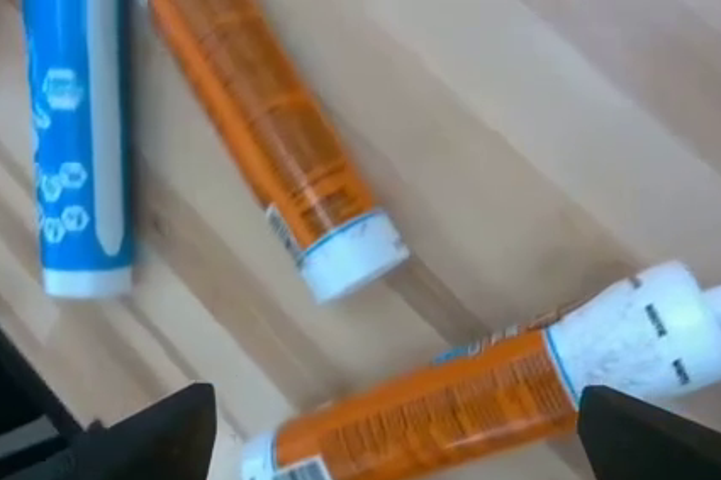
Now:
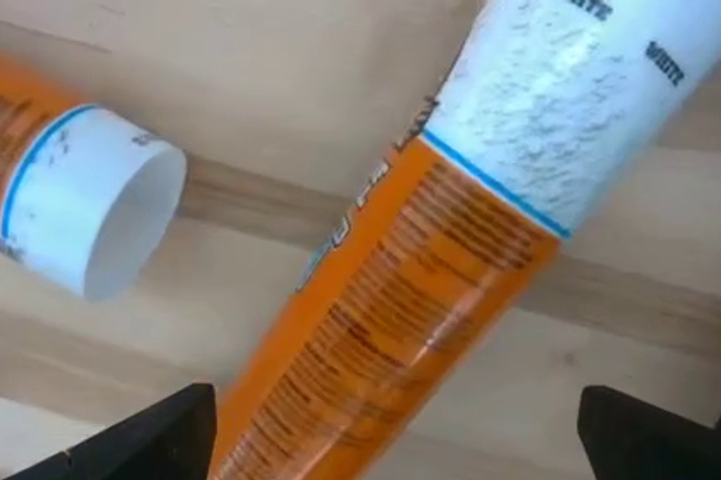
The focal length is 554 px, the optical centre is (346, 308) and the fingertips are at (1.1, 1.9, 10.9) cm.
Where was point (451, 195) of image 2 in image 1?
[541, 369]
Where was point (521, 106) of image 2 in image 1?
[601, 350]
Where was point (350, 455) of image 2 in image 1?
[405, 467]
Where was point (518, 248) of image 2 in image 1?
[559, 414]
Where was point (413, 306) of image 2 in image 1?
[491, 411]
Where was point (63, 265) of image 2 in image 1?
[324, 286]
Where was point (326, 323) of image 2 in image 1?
[440, 393]
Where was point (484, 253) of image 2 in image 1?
[541, 407]
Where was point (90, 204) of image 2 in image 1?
[358, 266]
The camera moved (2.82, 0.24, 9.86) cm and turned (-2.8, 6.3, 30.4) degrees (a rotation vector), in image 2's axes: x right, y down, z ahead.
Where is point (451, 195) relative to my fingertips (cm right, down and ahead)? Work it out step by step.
Match in image 1: (541, 369)
Lens distortion: small
Without the rotation = (541, 369) rotated by (2.8, -6.3, -30.4) degrees = (474, 253)
Parallax in y = 253 - 195 = 58 px
Pixels from centre = 253 - 308 = -55 px
Depth = (focal length × move down - pixels from centre × move ahead) / parallax = (554 × 0.24 - (-55) × 9.86) / 58 = (132.96 - (-542.3)) / 58 = 675.26 / 58 = 11.6 cm
Right of the camera = (x - centre x) × depth / focal length = (451 - 346) × 11.6 / 554 = 2.2 cm
Down from the camera = (y - centre y) × depth / focal length = (195 - 308) × 11.6 / 554 = -2.4 cm
From the fingertips = (right, down, depth) - fingertips = (2.2, -2.4, 11.6) - (1.1, 1.9, 10.9) = (1.1, -4.3, 0.7) cm
Between the fingers? no
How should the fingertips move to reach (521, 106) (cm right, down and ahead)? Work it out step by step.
Match in image 1: (601, 350)
Lens distortion: small
Without the rotation = (601, 350) rotated by (2.8, -6.3, -30.4) degrees = (514, 209)
Parallax in y = 209 - 106 = 103 px
Pixels from centre = 209 - 308 = -99 px
Depth = (focal length × move down - pixels from centre × move ahead) / parallax = (554 × 0.24 - (-99) × 9.86) / 103 = (132.96 - (-976.14)) / 103 = 1109.1 / 103 = 10.8 cm
Right of the camera = (x - centre x) × depth / focal length = (521 - 346) × 10.8 / 554 = 3.4 cm
Down from the camera = (y - centre y) × depth / focal length = (106 - 308) × 10.8 / 554 = -3.9 cm
From the fingertips = (right, down, depth) - fingertips = (3.4, -3.9, 10.8) - (1.1, 1.9, 10.9) = (2.3, -5.8, -0.1) cm
Between the fingers? no
